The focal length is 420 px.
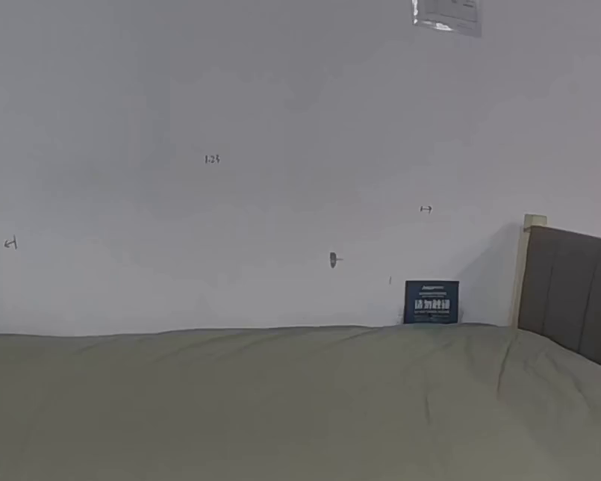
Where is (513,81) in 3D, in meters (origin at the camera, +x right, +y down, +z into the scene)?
(0.654, -0.535, 1.199)

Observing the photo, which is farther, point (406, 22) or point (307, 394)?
point (406, 22)

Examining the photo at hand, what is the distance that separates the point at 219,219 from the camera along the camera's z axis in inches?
46.02

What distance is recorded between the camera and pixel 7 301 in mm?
1128

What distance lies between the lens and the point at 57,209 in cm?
112.2

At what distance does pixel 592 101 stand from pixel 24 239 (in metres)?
1.891

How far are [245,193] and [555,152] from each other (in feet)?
3.268

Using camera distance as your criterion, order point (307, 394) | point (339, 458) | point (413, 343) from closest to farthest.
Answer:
point (339, 458), point (307, 394), point (413, 343)

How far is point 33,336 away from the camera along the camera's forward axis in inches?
41.38

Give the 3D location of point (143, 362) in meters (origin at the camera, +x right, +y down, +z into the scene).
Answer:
(-0.354, 0.261, 0.880)

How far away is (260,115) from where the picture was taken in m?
1.151

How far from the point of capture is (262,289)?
1.199 m

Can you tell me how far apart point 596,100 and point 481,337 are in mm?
971

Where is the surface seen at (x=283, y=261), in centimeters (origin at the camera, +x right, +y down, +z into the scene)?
(-4.8, 5.7, 119.7)

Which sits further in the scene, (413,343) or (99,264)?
(99,264)

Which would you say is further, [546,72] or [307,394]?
[546,72]

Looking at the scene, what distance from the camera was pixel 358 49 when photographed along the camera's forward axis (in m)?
1.155

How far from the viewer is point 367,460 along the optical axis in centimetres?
52.2

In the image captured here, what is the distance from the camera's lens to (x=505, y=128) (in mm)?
1213

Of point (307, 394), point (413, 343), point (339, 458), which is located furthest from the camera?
point (413, 343)

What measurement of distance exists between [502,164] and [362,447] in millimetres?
1017

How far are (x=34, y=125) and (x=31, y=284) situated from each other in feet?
1.555

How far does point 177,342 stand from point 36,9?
1.113m
